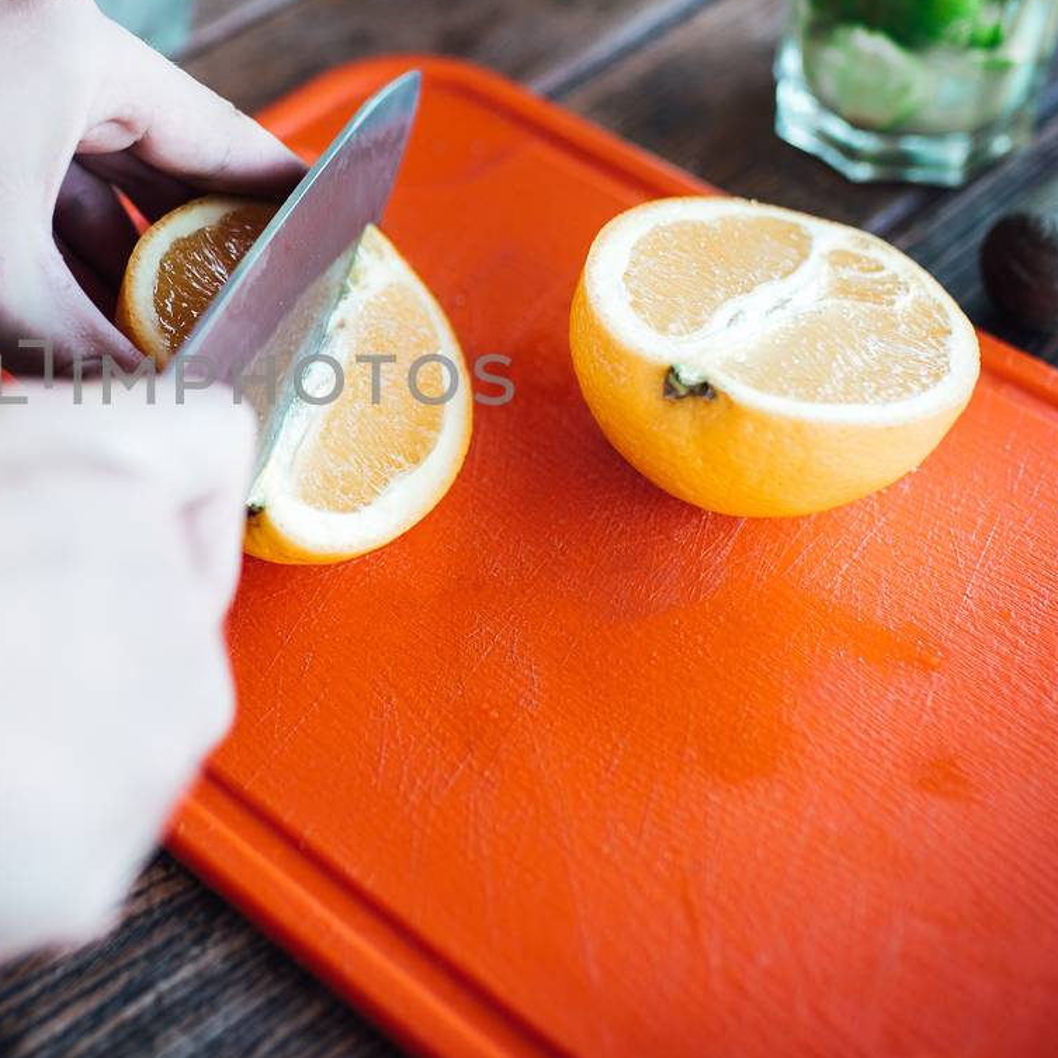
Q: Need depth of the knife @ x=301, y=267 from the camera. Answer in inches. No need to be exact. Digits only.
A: 17
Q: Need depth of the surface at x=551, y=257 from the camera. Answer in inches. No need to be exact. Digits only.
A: 19
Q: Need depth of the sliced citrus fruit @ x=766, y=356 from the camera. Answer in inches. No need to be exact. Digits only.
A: 17
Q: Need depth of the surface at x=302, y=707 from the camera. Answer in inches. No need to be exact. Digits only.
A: 16
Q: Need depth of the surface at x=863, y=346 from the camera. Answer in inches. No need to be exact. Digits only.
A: 17
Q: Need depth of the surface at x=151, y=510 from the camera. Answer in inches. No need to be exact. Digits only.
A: 13
